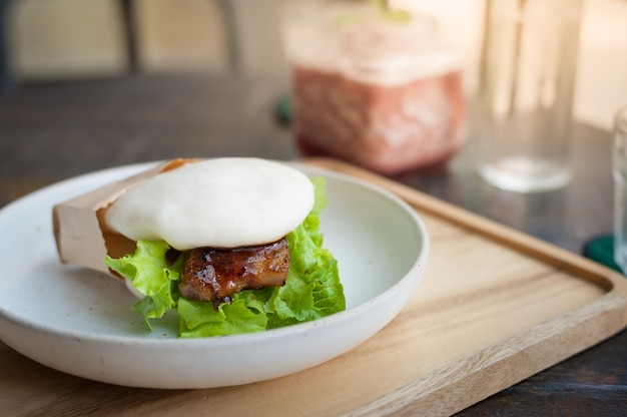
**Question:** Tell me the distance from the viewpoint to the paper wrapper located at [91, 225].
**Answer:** 0.530 metres

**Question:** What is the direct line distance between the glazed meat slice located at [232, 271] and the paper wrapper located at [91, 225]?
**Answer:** 0.086 metres

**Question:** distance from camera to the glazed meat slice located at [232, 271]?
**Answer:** 0.488 metres

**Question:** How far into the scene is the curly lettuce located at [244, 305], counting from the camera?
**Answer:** 0.492 metres

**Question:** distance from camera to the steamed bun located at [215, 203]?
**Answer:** 0.482 metres

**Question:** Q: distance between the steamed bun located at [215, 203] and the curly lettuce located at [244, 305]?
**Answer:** 0.048 metres

